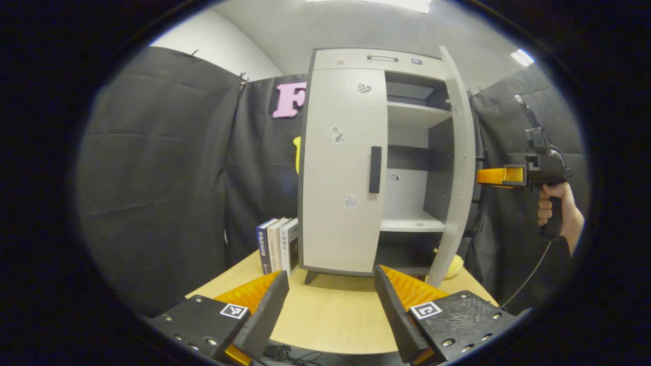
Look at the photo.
**Question:** Let me know the depth of the surface at [209, 287]. [centimetres]
**Answer:** 47.3

**Question:** How far away from the viewer does the cabinet at [345, 168] sit (centimetres)?
**Answer:** 52.7

**Question:** Say the depth of the surface at [461, 121]. [centimetres]
**Answer:** 38.9

**Question:** Distance of the surface at [346, 80] from the lens (centimetres)?
**Answer:** 50.0

